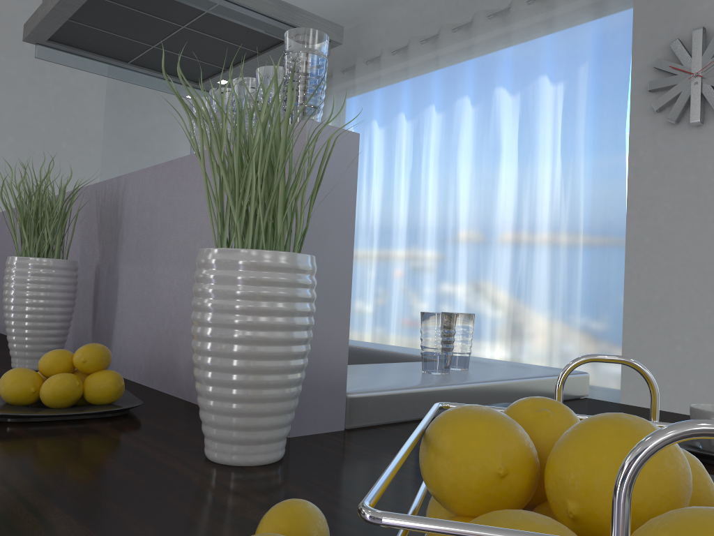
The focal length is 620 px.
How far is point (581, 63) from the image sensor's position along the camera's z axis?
3.84 metres

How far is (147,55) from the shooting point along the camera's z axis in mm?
2670

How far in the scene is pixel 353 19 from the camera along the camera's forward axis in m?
5.51

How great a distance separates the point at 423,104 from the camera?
4.82m

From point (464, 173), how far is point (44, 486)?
4090 millimetres

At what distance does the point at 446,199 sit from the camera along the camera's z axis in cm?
457

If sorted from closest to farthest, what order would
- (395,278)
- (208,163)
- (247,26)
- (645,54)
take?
(208,163) → (247,26) → (645,54) → (395,278)

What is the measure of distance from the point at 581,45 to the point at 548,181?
0.86m

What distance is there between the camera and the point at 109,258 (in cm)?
143

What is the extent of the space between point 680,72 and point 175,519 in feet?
11.5

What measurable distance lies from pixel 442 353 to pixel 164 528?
75cm

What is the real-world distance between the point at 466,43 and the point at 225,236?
4.29 m

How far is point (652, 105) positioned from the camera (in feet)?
10.9

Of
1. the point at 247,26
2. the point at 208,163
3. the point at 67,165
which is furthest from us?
the point at 67,165

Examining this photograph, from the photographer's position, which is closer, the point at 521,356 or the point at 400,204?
the point at 521,356

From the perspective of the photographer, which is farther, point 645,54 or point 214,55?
point 645,54

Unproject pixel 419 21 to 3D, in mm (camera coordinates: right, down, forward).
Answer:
(506, -1997, 5011)

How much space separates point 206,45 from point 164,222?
1.56 m

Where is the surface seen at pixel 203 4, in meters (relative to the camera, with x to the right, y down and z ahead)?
(-0.51, -0.87, 2.04)

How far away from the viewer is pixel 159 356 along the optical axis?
1191 millimetres

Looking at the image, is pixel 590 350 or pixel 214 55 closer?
pixel 214 55

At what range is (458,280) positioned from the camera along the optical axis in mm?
4474

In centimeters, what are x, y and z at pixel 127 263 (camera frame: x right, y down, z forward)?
(-50, -1, 135)
